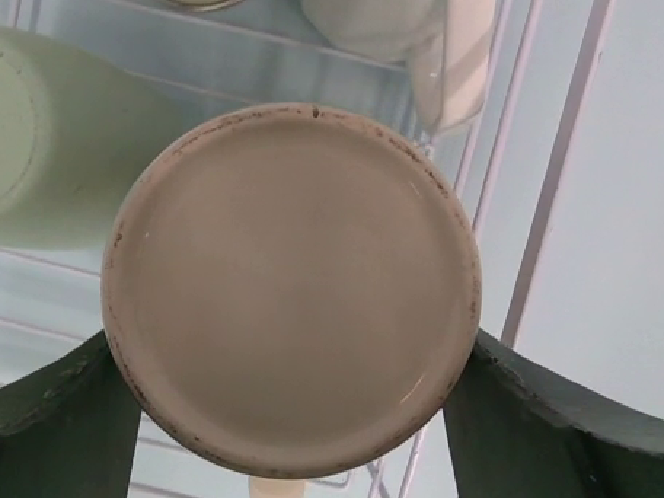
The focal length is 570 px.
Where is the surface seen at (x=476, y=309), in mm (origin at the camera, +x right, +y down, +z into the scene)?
(29, 12, 115)

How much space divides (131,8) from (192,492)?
0.236 meters

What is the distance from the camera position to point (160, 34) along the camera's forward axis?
0.846 feet

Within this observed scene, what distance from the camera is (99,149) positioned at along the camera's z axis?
16.6 centimetres

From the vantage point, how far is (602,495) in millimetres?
66

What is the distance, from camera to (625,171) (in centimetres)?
26.9

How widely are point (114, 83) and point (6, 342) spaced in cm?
16.2

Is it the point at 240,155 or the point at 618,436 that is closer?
the point at 618,436

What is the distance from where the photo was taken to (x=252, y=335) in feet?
0.370

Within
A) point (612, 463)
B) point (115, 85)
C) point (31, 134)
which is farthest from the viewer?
point (115, 85)

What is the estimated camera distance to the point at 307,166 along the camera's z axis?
0.111 meters

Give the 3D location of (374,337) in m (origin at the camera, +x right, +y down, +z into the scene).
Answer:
(0.008, 0.018, 0.114)

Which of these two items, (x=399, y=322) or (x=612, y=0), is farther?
(x=612, y=0)

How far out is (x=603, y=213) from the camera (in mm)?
271

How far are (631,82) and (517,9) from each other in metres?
0.062

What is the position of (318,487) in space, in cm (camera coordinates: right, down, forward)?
(-0.7, 12.0, 28.3)

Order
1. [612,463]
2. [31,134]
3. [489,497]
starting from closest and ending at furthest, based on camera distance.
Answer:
[612,463], [489,497], [31,134]

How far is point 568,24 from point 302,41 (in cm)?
12.0

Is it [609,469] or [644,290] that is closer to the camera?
[609,469]

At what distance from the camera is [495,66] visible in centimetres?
26.0

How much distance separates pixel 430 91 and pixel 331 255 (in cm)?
13.3

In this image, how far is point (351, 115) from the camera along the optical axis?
108 mm

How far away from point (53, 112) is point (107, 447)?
8.8cm
